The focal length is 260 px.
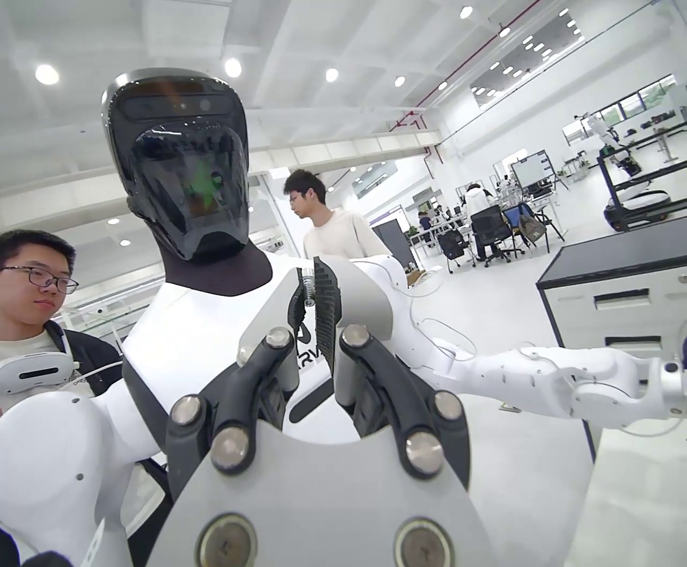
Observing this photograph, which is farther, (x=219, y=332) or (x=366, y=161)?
(x=366, y=161)

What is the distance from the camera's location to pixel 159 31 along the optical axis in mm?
2935

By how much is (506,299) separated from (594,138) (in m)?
4.504

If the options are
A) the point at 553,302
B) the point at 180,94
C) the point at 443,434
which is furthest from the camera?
the point at 553,302

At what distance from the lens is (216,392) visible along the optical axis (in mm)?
78

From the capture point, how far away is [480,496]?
3.367ft

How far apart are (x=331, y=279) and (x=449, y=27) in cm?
677.3

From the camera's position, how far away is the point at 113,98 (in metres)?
0.231

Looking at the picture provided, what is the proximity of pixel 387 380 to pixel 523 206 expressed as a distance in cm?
454.4

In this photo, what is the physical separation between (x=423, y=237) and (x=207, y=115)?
5836 millimetres

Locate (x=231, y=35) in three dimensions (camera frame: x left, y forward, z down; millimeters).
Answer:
(1336, 3368, -3270)

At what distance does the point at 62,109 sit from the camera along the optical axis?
124.96 inches

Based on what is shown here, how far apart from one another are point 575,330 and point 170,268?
99.3 centimetres

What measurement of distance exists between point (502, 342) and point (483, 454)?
1.114 m

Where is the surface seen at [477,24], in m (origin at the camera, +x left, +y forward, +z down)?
(-2.945, 4.620, -4.894)

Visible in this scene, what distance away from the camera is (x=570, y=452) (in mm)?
990

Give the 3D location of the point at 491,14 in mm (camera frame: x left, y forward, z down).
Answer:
(-3153, 4461, -5010)

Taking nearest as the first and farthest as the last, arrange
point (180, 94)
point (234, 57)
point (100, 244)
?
point (180, 94) < point (234, 57) < point (100, 244)

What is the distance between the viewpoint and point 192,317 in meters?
0.283

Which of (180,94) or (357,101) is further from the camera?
(357,101)

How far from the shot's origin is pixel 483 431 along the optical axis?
4.403ft

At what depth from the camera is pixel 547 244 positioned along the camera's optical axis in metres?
3.297

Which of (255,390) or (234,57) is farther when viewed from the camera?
(234,57)
